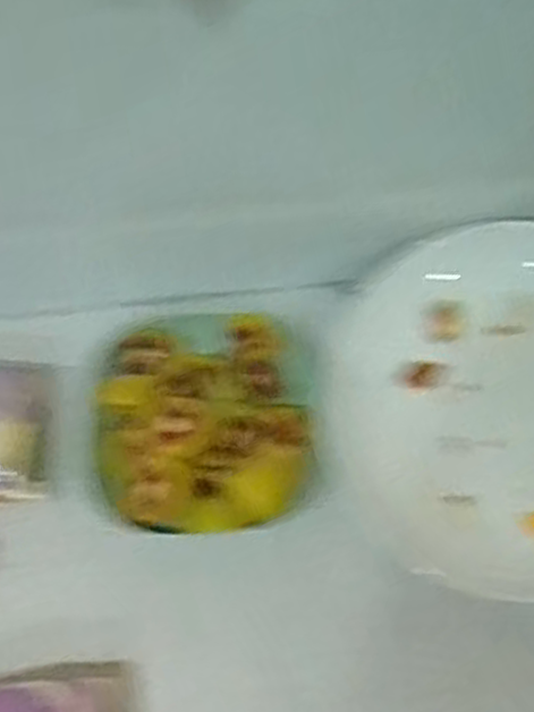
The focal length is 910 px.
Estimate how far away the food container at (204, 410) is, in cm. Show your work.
Edges: (202, 315), (202, 534)
Actual span ≈ 13.2 cm
Span in pixels = 534 - 315 = 219 px
Depth = focal length × actual span / span in pixels = 910 × 13.2 / 219 = 54.8 cm
